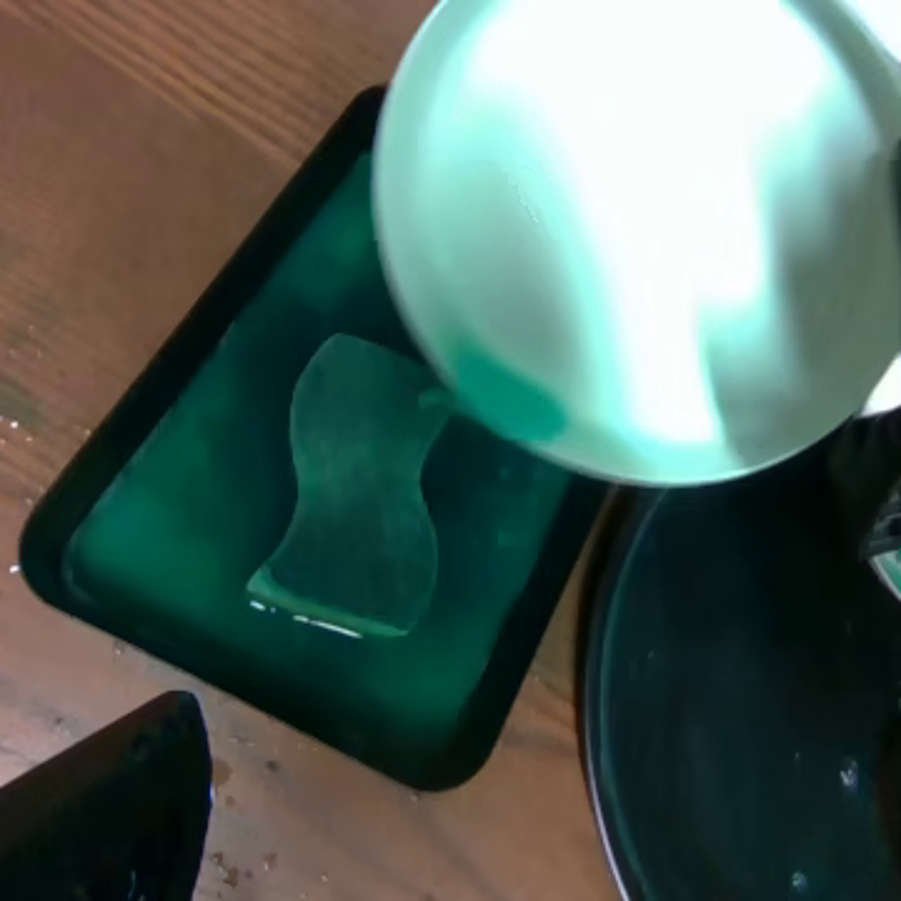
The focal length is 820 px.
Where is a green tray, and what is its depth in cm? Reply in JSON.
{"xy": [356, 609], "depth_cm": 34.3}
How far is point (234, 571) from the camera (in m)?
0.331
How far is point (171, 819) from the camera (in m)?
0.086
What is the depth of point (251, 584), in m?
0.330
